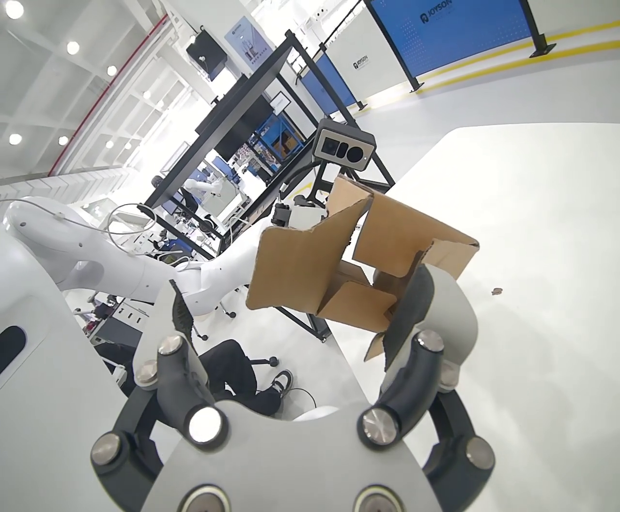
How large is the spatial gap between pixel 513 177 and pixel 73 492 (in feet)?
2.338

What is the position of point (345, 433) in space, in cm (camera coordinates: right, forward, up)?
(1.0, 5.3, -4.1)

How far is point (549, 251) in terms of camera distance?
29.8 cm

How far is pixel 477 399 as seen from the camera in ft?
0.876

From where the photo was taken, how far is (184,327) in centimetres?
9.8

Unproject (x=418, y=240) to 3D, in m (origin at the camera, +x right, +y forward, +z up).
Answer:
(0.069, 0.135, 0.009)

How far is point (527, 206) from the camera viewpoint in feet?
1.154

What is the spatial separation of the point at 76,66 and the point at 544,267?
18.316 ft

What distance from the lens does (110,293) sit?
1.351 ft

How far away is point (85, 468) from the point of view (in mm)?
195

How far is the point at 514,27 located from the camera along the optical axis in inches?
55.49

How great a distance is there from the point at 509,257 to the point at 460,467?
38.9cm

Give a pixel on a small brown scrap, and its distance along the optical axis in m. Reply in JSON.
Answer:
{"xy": [495, 291], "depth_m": 0.321}

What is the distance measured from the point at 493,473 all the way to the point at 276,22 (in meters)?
5.583

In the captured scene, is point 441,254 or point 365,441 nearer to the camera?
point 365,441

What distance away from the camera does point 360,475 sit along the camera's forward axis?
4.7 centimetres

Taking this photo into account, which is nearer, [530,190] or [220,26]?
[530,190]

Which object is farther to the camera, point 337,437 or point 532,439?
point 532,439
